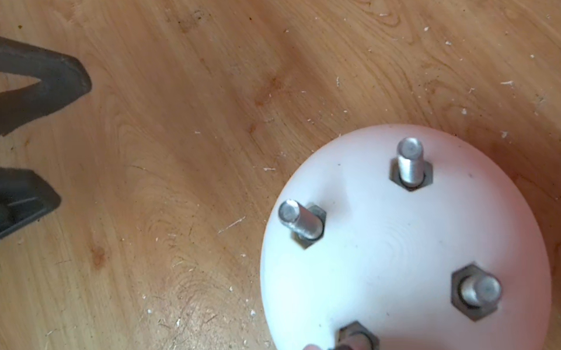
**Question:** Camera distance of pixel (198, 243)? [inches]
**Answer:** 11.0 in

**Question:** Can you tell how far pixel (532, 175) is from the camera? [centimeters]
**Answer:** 21.6 cm

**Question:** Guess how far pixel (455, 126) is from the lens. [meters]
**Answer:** 0.239 m

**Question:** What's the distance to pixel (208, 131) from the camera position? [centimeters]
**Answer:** 30.0 cm

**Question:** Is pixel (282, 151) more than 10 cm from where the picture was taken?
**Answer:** Yes

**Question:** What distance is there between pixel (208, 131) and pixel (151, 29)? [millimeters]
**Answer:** 116 mm

